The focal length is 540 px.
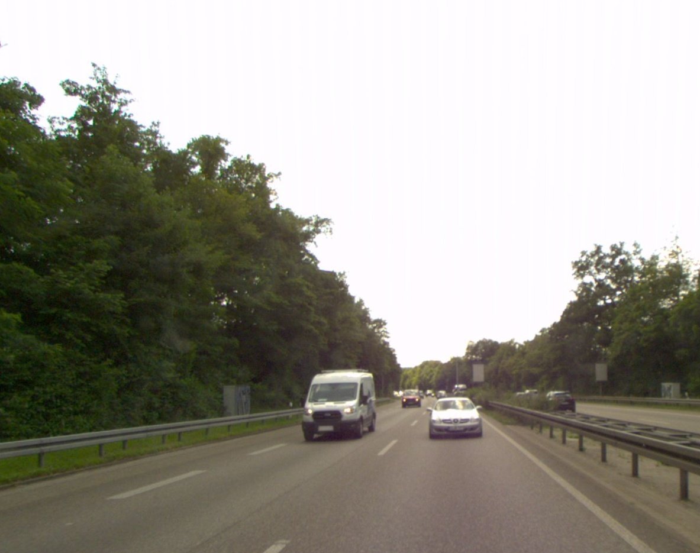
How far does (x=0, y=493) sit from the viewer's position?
10827 mm

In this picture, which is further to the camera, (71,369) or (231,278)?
(231,278)

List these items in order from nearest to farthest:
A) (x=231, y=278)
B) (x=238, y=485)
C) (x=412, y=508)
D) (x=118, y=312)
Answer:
(x=412, y=508) < (x=238, y=485) < (x=118, y=312) < (x=231, y=278)

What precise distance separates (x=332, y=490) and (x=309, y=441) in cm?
979

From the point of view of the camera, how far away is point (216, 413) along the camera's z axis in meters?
26.4

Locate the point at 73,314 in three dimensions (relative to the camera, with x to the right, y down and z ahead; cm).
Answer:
(-802, 134, 1810)

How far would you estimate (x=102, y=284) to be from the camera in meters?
19.1

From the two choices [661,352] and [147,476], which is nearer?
[147,476]

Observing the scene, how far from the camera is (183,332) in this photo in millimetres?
29988

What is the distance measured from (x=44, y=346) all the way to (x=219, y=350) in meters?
10.6

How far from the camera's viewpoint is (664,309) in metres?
41.6

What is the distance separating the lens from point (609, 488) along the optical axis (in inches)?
306

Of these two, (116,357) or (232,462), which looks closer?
(232,462)

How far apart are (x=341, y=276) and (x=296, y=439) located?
26355 millimetres

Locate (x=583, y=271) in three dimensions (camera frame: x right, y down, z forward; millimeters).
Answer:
(31443, -976, 69523)

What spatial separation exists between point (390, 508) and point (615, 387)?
60.0 m

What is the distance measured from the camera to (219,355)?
28.3 meters

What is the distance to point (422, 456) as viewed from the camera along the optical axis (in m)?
13.0

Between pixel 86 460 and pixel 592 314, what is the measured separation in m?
58.4

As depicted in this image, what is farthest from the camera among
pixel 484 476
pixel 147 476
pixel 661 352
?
pixel 661 352

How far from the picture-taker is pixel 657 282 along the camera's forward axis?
42417mm

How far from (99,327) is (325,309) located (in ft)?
90.2

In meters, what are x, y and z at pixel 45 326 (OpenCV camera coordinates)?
(-8.90, 1.70, 18.26)
